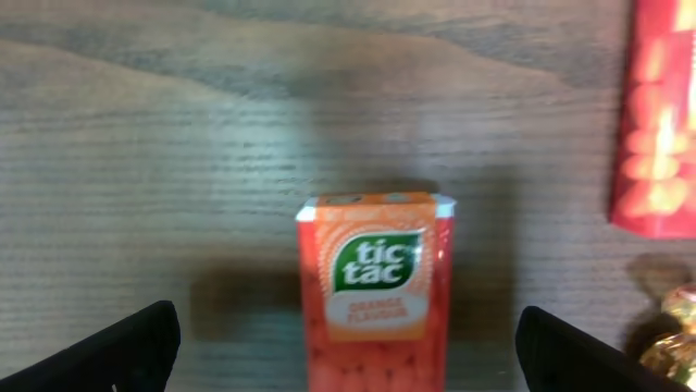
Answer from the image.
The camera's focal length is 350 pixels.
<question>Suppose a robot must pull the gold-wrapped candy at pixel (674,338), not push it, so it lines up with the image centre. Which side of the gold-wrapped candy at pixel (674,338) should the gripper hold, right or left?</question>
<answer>left</answer>
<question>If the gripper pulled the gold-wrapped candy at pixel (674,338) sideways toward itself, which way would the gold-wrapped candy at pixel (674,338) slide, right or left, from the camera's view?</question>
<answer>left</answer>
